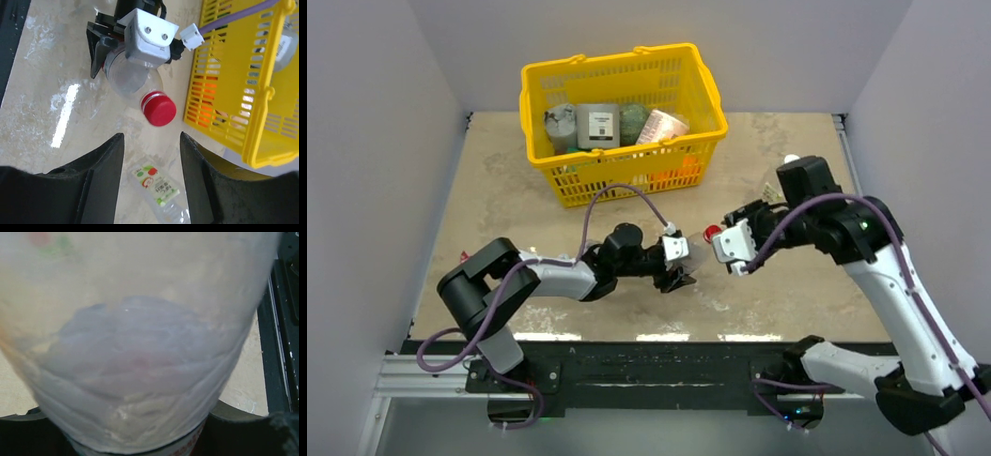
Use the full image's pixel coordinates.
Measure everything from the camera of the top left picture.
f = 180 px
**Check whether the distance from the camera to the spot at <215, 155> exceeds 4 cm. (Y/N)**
Y

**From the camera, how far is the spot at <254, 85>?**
35.4 cm

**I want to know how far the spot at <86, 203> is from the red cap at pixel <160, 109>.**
11.7 cm

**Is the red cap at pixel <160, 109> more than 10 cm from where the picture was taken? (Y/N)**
Y

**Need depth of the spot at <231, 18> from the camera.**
17.8 cm

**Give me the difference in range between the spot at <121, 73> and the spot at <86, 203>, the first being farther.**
14.4 cm

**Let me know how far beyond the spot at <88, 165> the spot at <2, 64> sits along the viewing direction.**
22.4 cm

